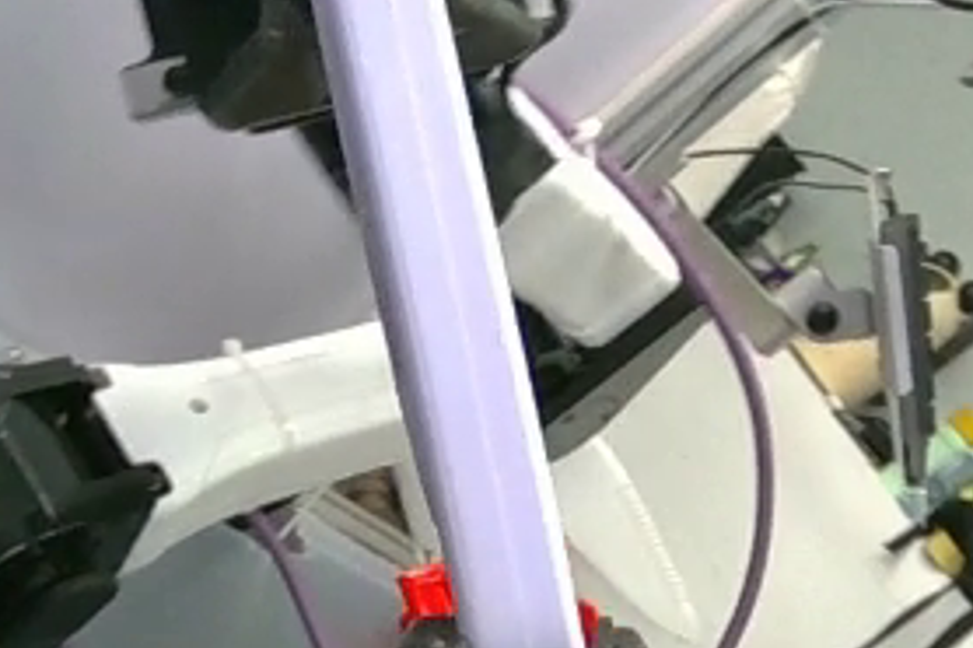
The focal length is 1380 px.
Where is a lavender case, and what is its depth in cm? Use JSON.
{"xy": [379, 1], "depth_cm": 13.6}
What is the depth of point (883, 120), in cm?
325.8
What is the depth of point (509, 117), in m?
0.392
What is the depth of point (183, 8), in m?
0.231
